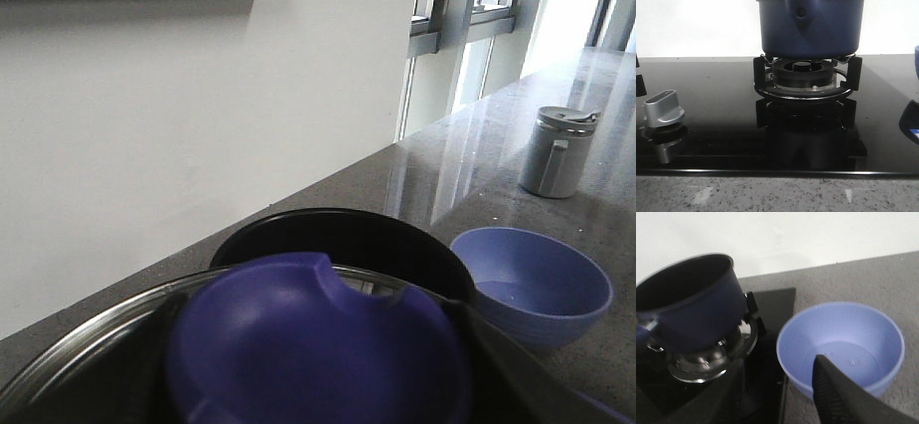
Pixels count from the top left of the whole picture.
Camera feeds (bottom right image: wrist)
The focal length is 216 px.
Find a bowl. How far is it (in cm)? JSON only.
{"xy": [841, 345], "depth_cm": 33.7}
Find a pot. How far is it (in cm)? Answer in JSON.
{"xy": [698, 309], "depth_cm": 28.4}
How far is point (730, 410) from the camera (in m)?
0.09
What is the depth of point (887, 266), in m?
0.50
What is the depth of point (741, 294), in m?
0.36
